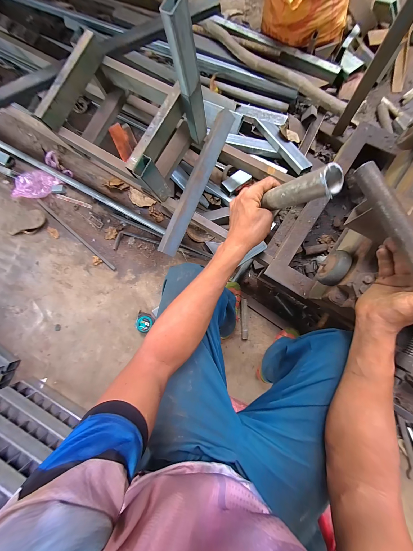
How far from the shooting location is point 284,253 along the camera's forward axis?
625mm

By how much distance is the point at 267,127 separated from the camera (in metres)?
0.823

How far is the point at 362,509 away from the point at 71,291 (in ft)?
3.770

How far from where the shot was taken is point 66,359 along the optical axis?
0.926 meters

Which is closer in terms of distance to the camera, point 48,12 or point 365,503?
point 365,503

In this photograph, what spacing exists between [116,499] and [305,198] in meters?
0.394

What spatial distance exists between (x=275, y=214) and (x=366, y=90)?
44.4 centimetres

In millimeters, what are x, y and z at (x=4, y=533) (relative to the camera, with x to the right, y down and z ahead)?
(-151, 193, 142)

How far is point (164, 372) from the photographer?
313mm

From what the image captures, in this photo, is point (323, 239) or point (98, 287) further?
point (98, 287)

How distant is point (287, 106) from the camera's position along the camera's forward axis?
85.1cm

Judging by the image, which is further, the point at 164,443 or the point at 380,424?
the point at 164,443

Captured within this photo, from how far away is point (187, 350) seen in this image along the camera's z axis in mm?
325

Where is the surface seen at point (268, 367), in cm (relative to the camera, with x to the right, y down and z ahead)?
(20.9, 31.2, 64.0)

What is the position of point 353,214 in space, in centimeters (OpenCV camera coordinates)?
(33.7, -13.9, 43.4)

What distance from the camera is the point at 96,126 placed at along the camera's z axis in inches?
27.86

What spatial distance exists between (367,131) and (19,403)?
169.3cm

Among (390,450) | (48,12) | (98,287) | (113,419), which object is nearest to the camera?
(113,419)

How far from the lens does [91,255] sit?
929mm

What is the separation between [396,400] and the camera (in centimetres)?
71.7

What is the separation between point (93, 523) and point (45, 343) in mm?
1094

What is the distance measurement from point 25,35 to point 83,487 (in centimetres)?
167.0

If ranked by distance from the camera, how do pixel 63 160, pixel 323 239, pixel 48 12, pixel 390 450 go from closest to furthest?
1. pixel 390 450
2. pixel 323 239
3. pixel 63 160
4. pixel 48 12
